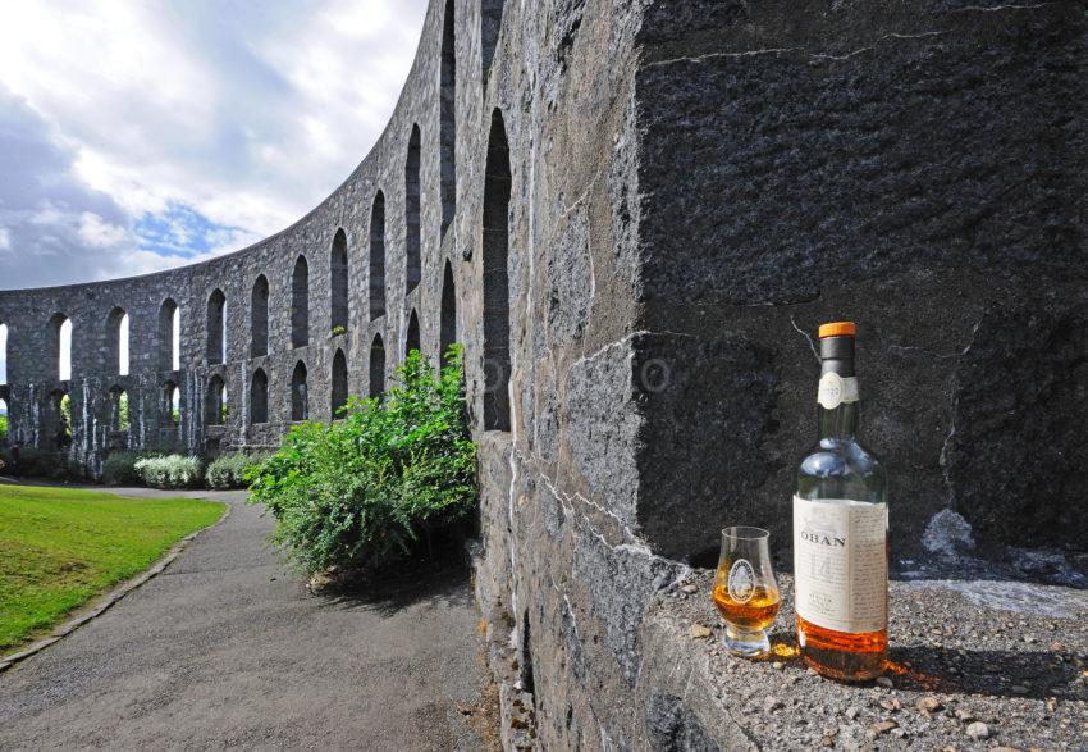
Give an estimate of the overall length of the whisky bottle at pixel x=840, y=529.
293 mm.

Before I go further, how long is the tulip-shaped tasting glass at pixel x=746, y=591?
114 mm.

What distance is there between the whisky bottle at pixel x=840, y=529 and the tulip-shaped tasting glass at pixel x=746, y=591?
97 mm.

